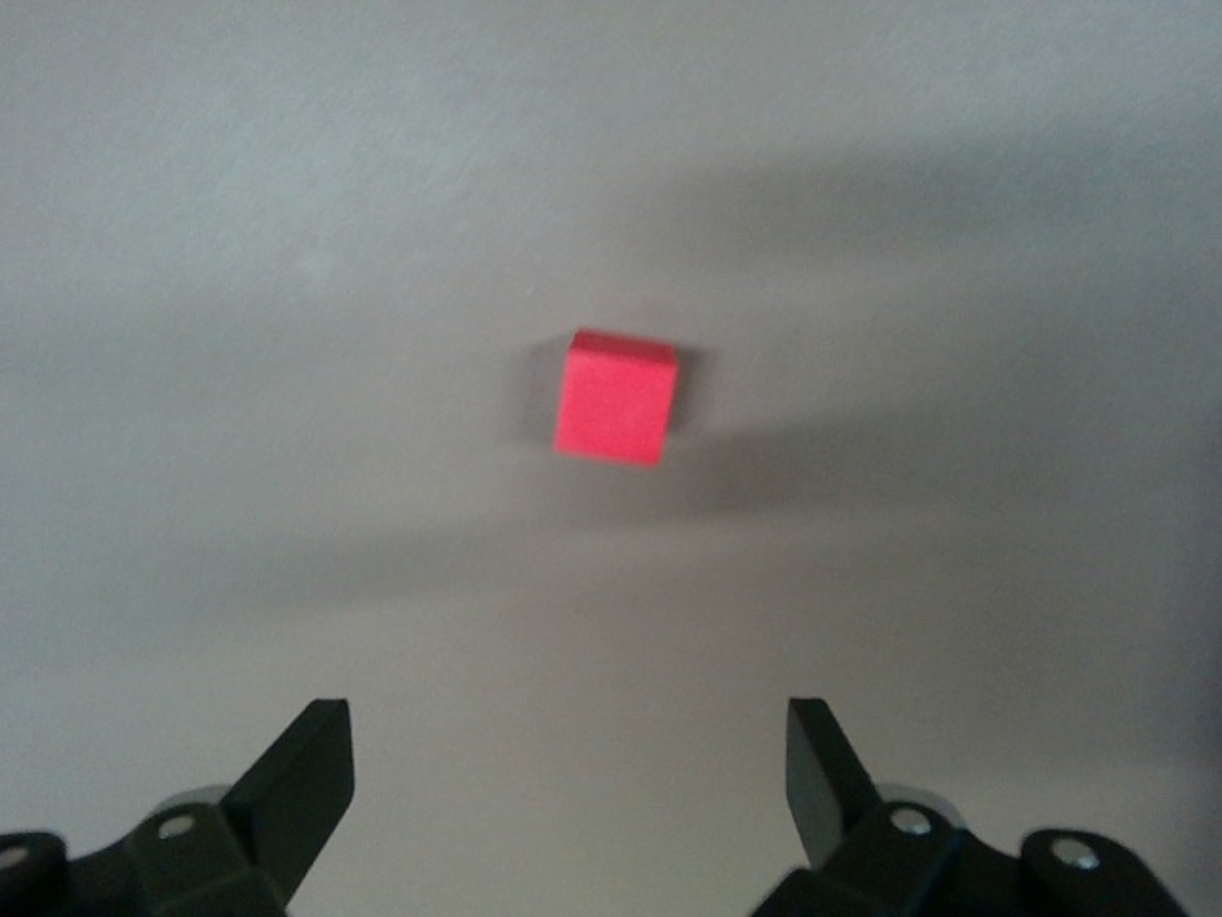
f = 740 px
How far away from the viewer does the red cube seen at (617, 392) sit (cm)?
The depth is 24.1 cm.
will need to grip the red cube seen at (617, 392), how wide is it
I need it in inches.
1.4 in or so.
